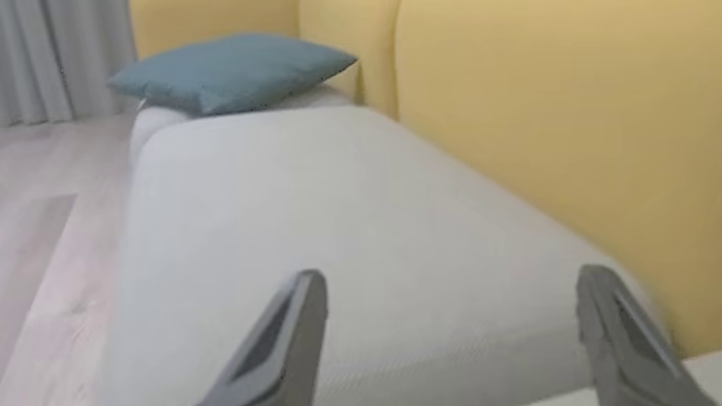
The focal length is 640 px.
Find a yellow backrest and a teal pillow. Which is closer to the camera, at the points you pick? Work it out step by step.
Yellow backrest: pixel (710, 95), depth ≈ 62.5 cm
Teal pillow: pixel (229, 76), depth ≈ 151.7 cm
Comparison: 62.5 < 151.7
Closer: yellow backrest
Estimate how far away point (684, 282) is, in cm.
69.7
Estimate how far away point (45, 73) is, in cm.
311.3
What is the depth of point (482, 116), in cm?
112.3
